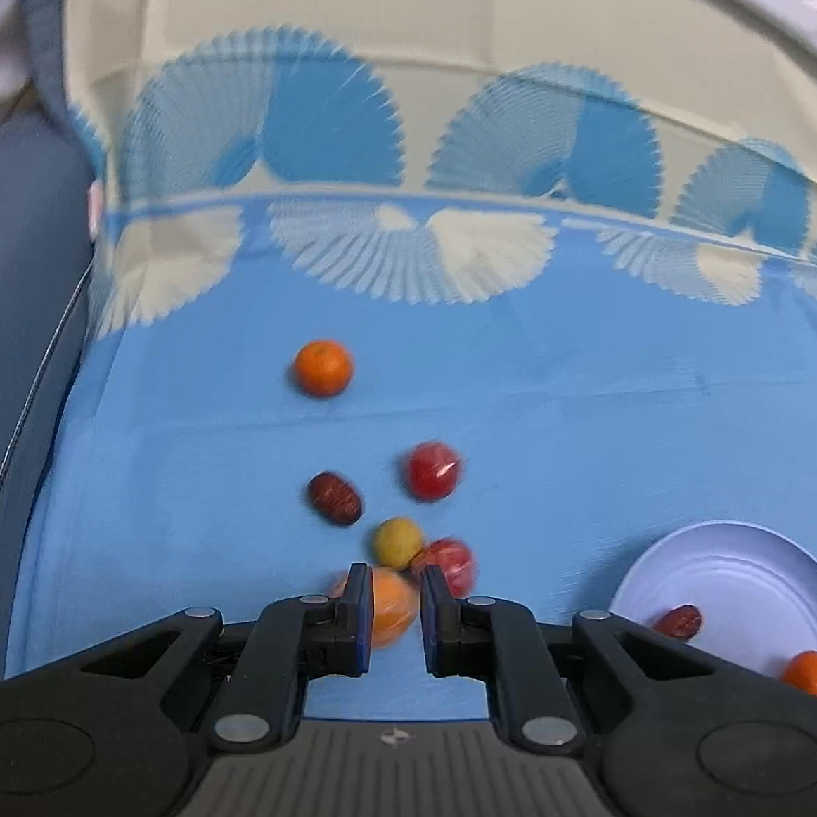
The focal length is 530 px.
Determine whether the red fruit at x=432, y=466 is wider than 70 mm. No
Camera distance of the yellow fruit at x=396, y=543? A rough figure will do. About 0.26 m.
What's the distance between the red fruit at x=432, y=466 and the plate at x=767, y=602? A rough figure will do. Somewhere around 0.23 m.
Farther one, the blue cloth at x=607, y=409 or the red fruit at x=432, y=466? The blue cloth sits farther back.
